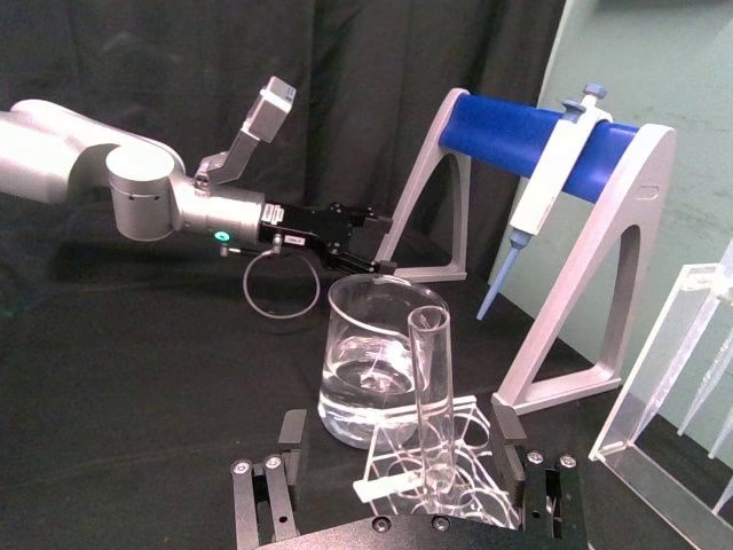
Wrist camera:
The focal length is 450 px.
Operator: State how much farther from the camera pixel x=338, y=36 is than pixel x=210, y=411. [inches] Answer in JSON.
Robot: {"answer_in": 17.6}
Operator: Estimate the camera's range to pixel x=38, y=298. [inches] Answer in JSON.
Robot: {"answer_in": 19.2}
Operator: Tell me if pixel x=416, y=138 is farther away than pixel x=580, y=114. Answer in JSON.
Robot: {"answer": true}
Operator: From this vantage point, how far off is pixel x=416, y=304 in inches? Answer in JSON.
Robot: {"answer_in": 15.1}
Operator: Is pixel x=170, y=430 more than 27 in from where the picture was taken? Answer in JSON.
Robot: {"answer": false}
